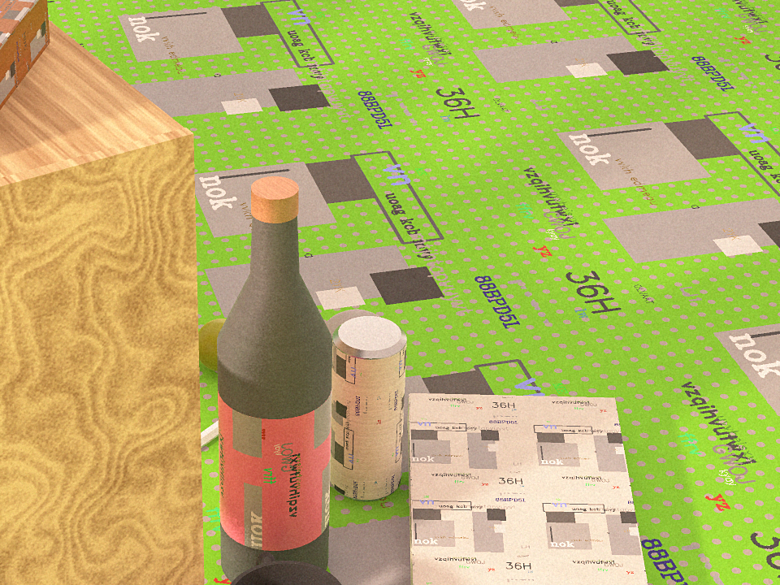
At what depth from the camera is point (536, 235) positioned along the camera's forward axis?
1792 mm

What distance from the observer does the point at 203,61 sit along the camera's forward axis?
208.0 cm

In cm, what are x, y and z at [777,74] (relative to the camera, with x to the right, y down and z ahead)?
(41.3, -23.2, 209.7)

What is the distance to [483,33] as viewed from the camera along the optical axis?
216.1 centimetres

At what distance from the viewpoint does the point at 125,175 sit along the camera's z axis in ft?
3.526

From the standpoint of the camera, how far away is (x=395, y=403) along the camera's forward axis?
1412 mm

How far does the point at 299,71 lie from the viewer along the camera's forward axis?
2.067 m

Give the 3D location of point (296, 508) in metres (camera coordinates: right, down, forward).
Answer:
(-0.063, 0.145, 1.325)

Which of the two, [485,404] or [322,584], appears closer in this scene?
[322,584]

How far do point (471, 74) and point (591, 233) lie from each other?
34.1 centimetres

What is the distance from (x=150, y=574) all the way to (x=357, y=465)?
0.802 ft

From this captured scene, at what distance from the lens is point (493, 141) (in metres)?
1.945

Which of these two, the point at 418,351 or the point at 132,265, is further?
the point at 418,351

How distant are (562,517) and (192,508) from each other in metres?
0.304

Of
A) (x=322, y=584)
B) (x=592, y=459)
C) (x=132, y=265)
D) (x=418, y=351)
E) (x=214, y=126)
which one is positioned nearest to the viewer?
(x=132, y=265)

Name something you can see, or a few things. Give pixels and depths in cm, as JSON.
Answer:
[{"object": "can", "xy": [367, 408], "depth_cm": 140.4}]

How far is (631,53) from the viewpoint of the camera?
2130mm

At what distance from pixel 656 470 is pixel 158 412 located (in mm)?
477
